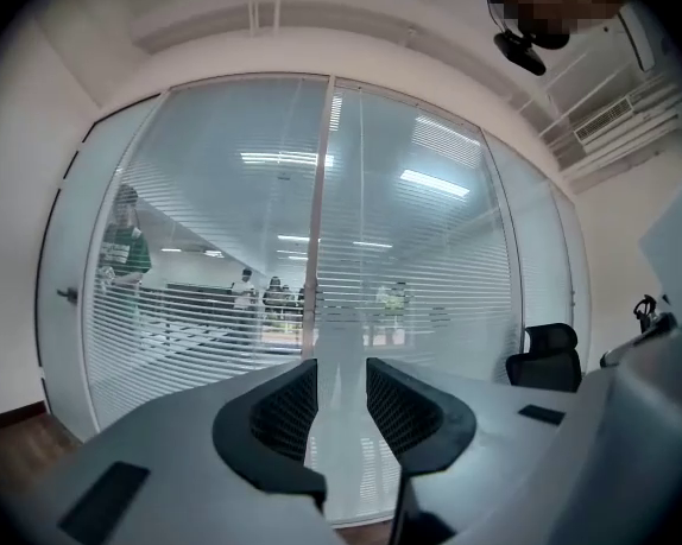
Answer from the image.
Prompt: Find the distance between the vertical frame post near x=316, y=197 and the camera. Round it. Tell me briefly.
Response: The vertical frame post near x=316, y=197 is at a depth of 0.57 meters.

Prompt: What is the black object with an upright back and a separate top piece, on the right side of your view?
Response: It is a black office chair with a headrest.

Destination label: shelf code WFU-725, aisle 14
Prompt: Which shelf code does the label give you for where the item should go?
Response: The label gives the shelf code WFU-725.

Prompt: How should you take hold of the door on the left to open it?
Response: Grip its handle gently.

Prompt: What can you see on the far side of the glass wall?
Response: I can see several people and lit ceiling lights beyond the glass.

